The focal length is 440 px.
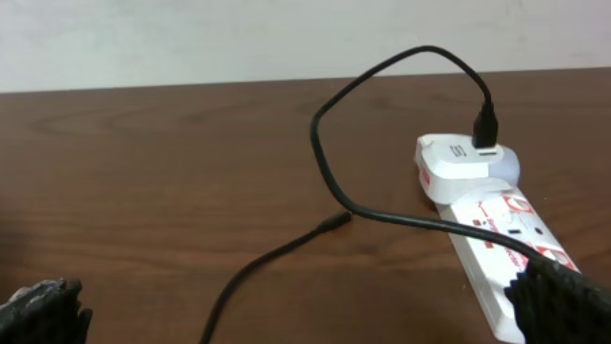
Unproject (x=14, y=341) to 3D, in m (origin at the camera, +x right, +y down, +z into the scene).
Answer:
(-0.048, 0.028, 0.071)

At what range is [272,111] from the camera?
538 millimetres

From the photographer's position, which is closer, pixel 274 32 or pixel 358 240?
pixel 358 240

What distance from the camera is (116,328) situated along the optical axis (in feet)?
0.94

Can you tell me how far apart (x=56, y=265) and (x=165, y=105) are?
0.27 metres

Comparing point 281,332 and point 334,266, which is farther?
point 334,266

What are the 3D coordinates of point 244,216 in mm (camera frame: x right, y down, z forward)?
(-52, 37, 378)

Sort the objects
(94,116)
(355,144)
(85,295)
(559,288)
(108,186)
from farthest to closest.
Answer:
(94,116) → (355,144) → (108,186) → (85,295) → (559,288)

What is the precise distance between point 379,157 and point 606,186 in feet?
0.64

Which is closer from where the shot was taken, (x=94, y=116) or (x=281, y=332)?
(x=281, y=332)

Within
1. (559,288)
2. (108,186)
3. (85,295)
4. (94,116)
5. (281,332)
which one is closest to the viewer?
(559,288)

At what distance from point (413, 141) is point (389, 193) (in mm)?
97

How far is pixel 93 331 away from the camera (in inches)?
11.21

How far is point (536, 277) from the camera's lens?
90 millimetres

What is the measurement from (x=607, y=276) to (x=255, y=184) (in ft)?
0.91

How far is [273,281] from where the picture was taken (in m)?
0.32

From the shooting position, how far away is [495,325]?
277 mm

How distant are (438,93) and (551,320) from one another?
510mm

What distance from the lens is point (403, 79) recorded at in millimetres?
604

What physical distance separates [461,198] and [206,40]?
394mm

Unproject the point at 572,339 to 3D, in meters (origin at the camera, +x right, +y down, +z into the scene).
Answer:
(0.046, 0.029, 0.080)

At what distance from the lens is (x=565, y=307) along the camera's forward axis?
0.08m

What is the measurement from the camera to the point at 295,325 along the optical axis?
0.940 ft
